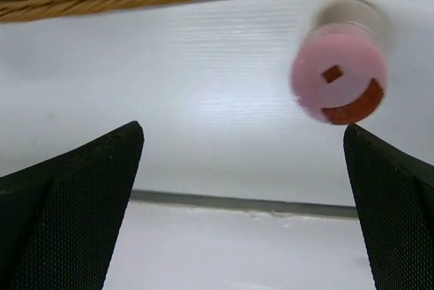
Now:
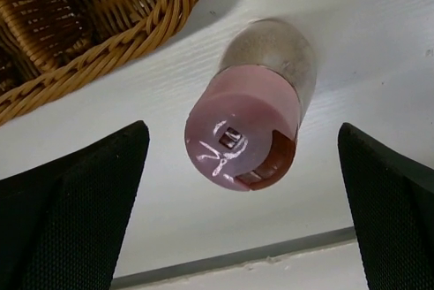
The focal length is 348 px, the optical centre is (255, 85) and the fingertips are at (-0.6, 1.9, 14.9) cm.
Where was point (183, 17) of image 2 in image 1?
out of view
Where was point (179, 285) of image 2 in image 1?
[182, 211]
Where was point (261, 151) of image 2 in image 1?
[353, 93]
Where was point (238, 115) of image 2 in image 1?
[349, 54]
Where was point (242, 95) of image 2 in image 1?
[356, 39]
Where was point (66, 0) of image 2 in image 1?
out of view
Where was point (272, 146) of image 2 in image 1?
[365, 91]
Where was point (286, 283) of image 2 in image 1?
[281, 239]
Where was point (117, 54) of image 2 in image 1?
out of view
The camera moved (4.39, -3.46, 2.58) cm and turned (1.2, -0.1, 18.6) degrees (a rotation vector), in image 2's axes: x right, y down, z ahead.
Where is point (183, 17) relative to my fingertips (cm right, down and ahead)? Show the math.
Same point in image 1: out of view, so can't triangulate
Estimated depth ≈ 17.3 cm
Right of the camera = (x - centre x) × depth / focal length = (183 - 255) × 17.3 / 348 = -3.6 cm
Down from the camera = (y - centre y) × depth / focal length = (17 - 85) × 17.3 / 348 = -3.4 cm
Offset = (right, down, depth) - fingertips = (-3.6, -3.4, 17.3) - (-0.6, 1.9, 14.9) = (-3.0, -5.3, 2.4) cm
Would closing now pinch that exact spot? no
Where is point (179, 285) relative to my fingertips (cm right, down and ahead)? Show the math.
Same point in image 1: (182, 211)
Lens distortion: small
Without the rotation = (182, 211) rotated by (-1.2, 0.1, -18.6) degrees = (228, 236)
Shift in x = 228 - 179 = 49 px
Pixels from centre = 228 - 255 = -27 px
Depth = (focal length × move right - pixels from centre × move ahead) / shift = (348 × 4.39 - (-27) × 2.58) / 49 = (1527.72 - (-69.66)) / 49 = 1597.38 / 49 = 32.6 cm
Right of the camera ≈ -7.3 cm
Down from the camera ≈ 18.8 cm
Offset = (right, down, depth) - fingertips = (-7.3, 18.8, 32.6) - (-0.6, 1.9, 14.9) = (-6.7, 16.9, 17.7) cm
Would closing now pinch that exact spot? no
